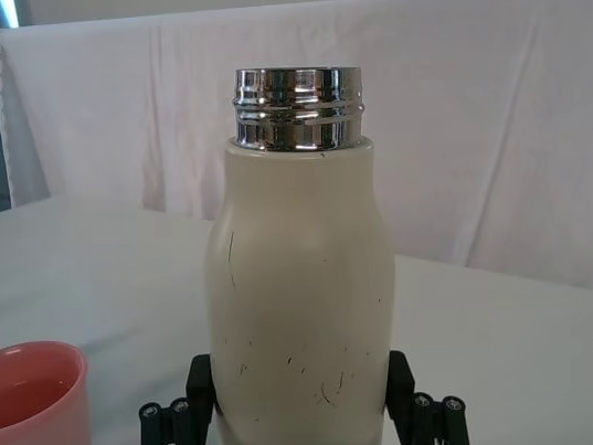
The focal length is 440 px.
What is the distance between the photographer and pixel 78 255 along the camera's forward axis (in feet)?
1.821

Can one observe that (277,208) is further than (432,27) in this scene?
No

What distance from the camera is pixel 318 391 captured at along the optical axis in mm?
136

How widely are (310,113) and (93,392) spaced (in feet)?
0.967

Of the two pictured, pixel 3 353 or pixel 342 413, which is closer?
pixel 342 413

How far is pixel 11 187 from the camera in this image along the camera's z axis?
0.885 meters

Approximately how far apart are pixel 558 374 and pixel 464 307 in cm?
10.7

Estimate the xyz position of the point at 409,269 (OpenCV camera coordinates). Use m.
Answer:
(0.132, 0.056, 0.515)

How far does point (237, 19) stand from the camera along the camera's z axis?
2.016ft

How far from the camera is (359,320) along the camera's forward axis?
0.435 ft

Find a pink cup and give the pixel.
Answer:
[13,414]

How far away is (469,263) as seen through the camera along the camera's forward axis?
21.64 inches

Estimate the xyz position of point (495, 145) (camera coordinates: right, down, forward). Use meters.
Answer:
(0.227, -0.088, 0.502)

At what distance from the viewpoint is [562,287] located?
471mm

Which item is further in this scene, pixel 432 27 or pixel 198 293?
pixel 432 27

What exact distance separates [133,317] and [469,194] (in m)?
0.404

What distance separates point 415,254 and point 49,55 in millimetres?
744

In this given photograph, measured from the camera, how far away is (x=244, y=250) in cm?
12.6
